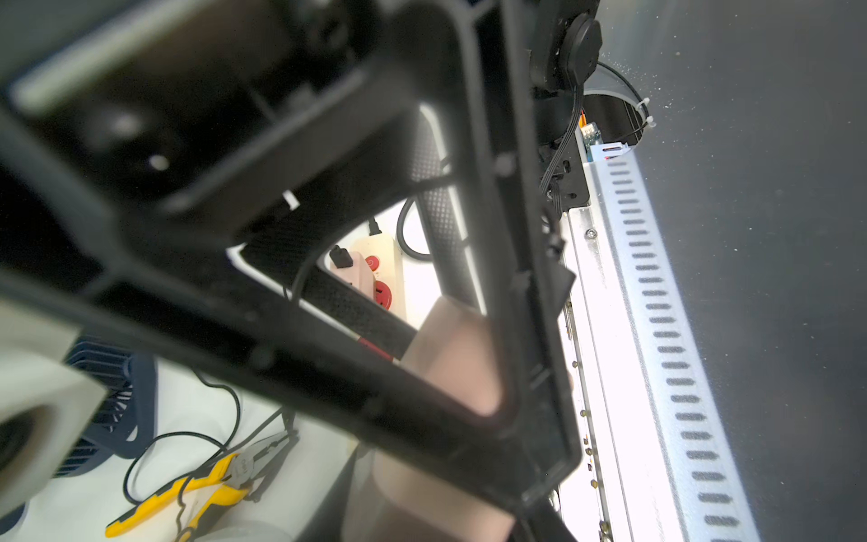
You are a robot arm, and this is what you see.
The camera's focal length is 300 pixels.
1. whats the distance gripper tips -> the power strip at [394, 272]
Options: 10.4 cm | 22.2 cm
22.2 cm
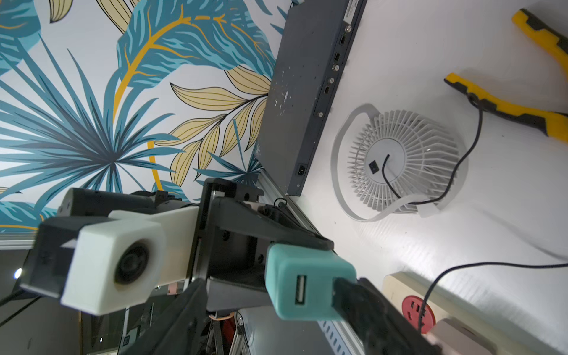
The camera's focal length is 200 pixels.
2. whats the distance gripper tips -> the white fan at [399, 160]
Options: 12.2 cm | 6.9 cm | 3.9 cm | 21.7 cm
21.7 cm
